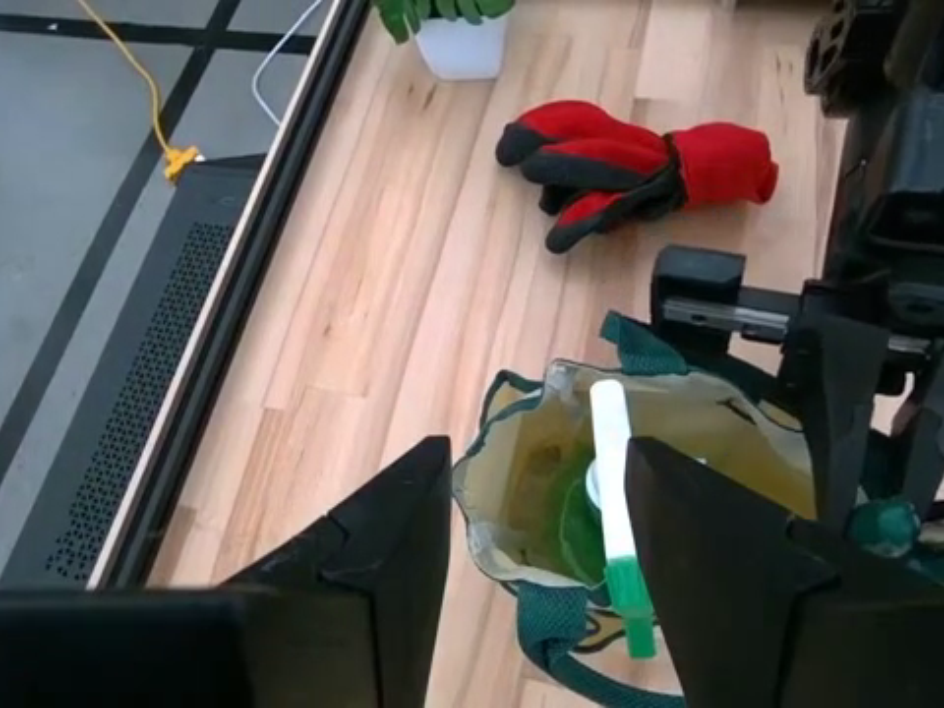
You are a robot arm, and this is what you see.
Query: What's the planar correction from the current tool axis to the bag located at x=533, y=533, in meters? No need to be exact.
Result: 0.01 right; 0.09 down
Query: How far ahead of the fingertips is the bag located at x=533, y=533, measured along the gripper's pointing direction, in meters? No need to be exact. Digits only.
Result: 0.11
